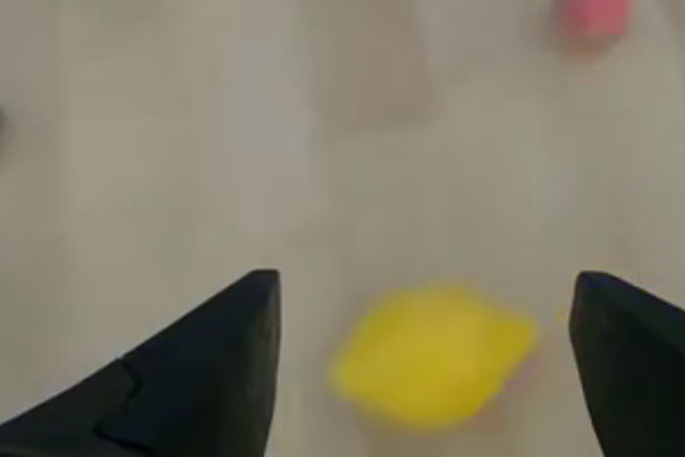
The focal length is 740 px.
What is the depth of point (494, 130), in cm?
27.1
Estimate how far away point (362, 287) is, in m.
0.26
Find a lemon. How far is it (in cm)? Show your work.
Pixel: (433, 358)
Endpoints: (383, 421), (477, 292)
Apparent span = sqrt((477 - 383)**2 + (421 - 292)**2) = 160 px
Real span ~ 4.7 cm
Depth = focal length * real span / apparent span = 740 * 4.7 / 160 = 21.7 cm
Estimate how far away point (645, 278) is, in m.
0.25
